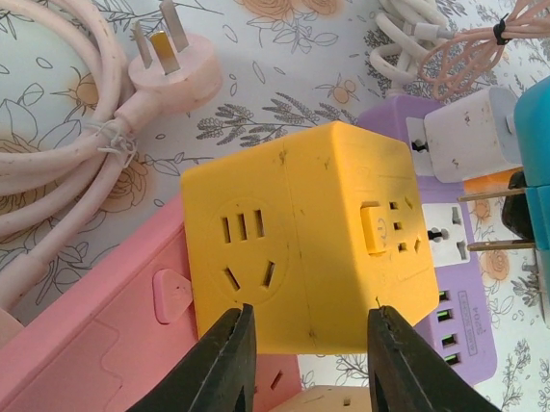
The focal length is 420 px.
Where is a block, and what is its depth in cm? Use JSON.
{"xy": [278, 197], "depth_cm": 11.3}
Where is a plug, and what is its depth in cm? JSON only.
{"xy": [176, 79], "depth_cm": 16.2}
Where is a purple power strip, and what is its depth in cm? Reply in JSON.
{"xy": [395, 117], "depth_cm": 22.9}
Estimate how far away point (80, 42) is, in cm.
17.3
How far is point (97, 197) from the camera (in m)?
0.16
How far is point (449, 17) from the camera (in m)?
0.34
